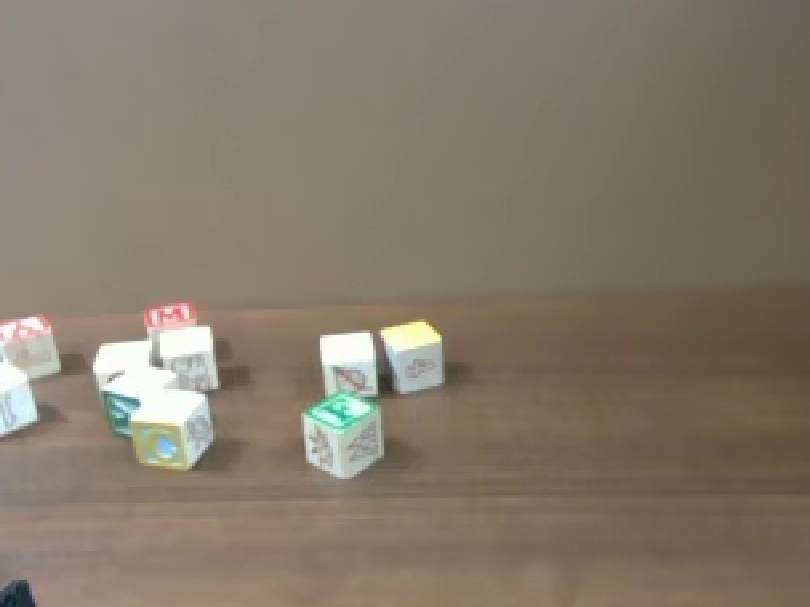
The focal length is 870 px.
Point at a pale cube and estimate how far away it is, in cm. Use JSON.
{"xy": [171, 419], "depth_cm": 44.2}
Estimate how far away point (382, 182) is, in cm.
60.3
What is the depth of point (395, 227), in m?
0.618
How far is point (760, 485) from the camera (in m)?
0.427
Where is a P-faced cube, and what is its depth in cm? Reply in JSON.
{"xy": [342, 421], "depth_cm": 43.3}
